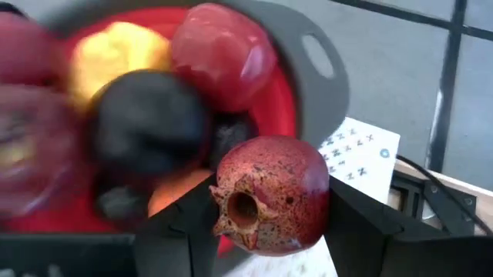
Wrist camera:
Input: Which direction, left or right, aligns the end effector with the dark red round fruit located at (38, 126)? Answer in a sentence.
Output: Horizontally, the dark red round fruit located at (38, 126) is offset from the gripper to the left.
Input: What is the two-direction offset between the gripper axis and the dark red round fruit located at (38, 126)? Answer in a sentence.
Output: In the gripper's frame, pointing the fingers straight at the dark red round fruit located at (38, 126) calls for a shift of 10.6 cm to the left and 2.1 cm up.
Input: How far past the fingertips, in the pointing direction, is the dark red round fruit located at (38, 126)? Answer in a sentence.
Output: The along-axis distance from the fingertips to the dark red round fruit located at (38, 126) works out to 1.3 cm.
